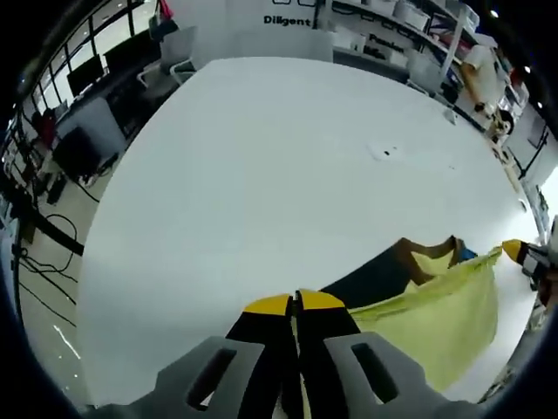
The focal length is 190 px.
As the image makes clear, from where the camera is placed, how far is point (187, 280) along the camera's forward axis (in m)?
0.159

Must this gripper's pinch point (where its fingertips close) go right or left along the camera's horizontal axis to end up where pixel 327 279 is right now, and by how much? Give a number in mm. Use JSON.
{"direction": "right", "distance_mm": 46}

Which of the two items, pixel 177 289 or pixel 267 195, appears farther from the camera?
pixel 267 195

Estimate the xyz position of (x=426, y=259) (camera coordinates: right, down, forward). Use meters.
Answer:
(0.181, 0.063, 0.174)

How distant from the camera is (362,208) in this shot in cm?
21.4

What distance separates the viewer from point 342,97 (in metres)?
0.374

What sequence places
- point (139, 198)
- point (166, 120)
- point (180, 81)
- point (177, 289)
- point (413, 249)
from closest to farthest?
1. point (177, 289)
2. point (413, 249)
3. point (139, 198)
4. point (166, 120)
5. point (180, 81)

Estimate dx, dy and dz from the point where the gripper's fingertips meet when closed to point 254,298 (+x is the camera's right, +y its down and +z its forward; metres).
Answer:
(-0.024, 0.033, 0.032)

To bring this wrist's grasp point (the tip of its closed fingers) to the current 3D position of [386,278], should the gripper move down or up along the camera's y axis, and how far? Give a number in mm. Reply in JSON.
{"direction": "down", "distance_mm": 24}

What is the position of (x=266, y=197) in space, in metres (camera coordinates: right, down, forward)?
(-0.019, -0.013, 0.213)

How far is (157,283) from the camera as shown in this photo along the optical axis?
152 mm

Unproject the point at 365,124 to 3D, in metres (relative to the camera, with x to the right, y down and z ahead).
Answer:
(0.166, -0.170, 0.317)

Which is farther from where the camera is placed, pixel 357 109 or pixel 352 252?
pixel 357 109

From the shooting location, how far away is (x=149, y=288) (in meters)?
0.148

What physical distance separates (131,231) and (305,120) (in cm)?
32.6

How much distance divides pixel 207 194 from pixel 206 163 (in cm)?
5.3

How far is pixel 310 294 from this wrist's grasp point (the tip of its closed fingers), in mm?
29

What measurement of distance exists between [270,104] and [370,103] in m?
0.265

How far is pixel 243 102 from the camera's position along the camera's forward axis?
1.077 feet

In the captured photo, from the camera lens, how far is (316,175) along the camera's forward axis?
23.6 cm

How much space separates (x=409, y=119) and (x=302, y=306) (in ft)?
1.736

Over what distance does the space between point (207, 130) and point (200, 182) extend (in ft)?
0.377

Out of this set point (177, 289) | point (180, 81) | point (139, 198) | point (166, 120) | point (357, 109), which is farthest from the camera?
point (180, 81)

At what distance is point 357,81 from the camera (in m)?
0.468

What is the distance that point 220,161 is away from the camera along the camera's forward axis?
0.240 meters

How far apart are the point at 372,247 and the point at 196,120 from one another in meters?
0.352

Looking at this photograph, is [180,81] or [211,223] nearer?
[211,223]
